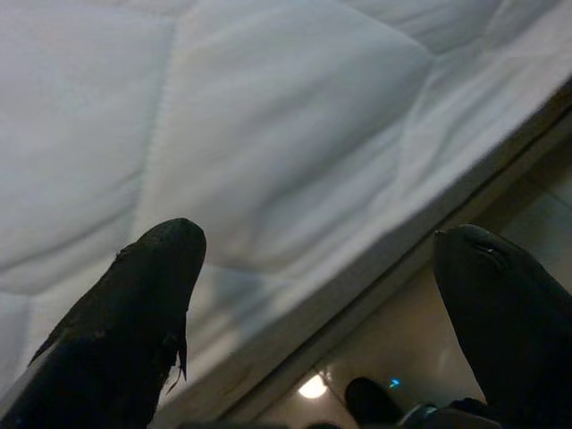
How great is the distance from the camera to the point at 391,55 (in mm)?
146

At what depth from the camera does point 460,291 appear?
0.09 metres

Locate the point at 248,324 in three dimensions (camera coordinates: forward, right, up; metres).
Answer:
(0.155, -0.018, -0.046)

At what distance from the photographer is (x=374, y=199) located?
16.3cm

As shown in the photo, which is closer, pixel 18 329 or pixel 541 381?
pixel 541 381

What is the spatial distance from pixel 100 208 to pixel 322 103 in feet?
0.28

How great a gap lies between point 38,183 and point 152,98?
0.147 feet

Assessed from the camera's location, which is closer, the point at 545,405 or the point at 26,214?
the point at 545,405

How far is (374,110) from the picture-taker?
149mm

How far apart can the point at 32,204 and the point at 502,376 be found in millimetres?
136

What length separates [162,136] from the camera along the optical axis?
0.12 m

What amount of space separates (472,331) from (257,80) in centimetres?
10.2

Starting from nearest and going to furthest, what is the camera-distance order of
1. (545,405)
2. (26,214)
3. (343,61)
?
(545,405), (26,214), (343,61)

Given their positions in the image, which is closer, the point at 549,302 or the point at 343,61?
the point at 549,302

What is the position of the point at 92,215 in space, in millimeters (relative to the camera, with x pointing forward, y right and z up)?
(119, -64, 0)

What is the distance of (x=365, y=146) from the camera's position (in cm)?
15.3

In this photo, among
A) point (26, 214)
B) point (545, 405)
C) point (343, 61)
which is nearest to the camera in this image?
point (545, 405)

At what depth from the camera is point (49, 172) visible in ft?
0.38

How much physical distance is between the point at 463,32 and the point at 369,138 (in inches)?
2.56

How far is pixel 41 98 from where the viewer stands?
0.382 ft

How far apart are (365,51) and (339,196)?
0.06 metres

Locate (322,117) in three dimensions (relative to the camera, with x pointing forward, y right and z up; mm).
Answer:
(139, 12, 37)

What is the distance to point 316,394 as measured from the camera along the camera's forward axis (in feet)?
2.08
